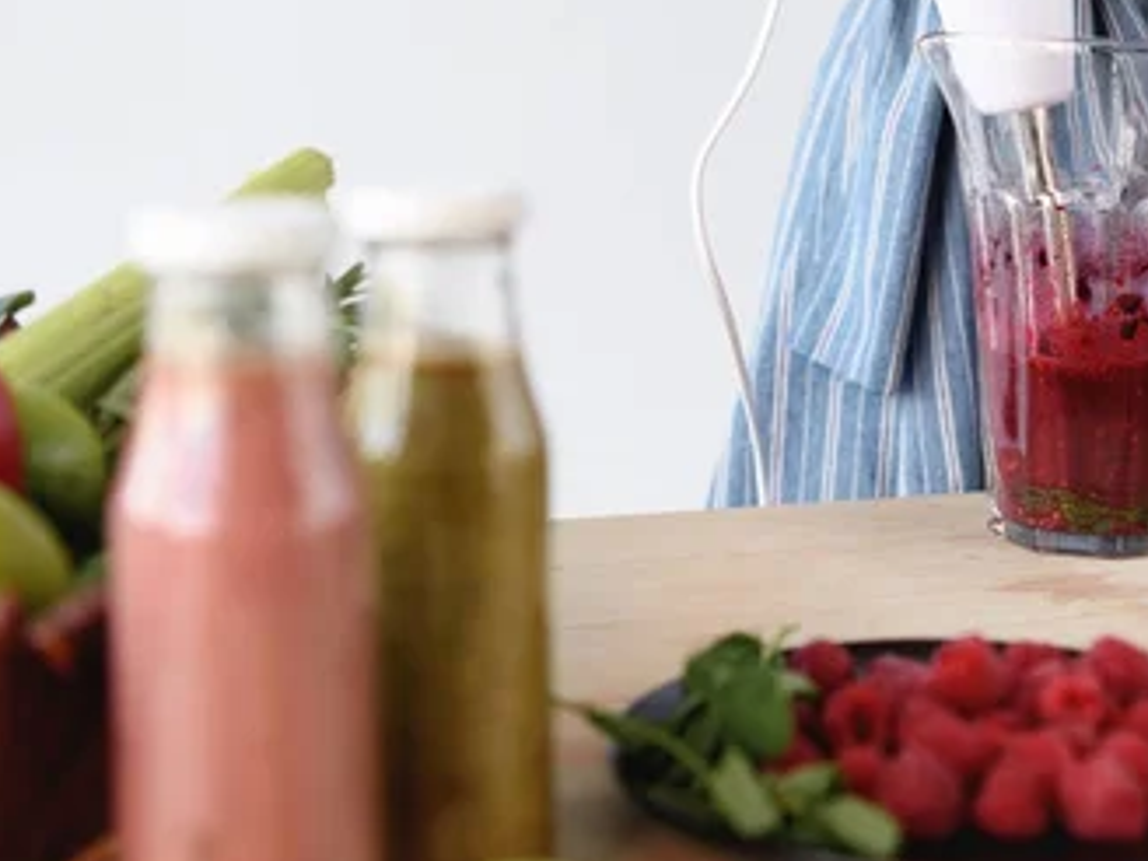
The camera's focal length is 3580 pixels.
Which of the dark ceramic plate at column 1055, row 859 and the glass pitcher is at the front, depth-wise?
dark ceramic plate
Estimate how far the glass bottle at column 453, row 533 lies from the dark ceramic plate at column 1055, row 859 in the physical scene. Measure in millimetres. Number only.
220
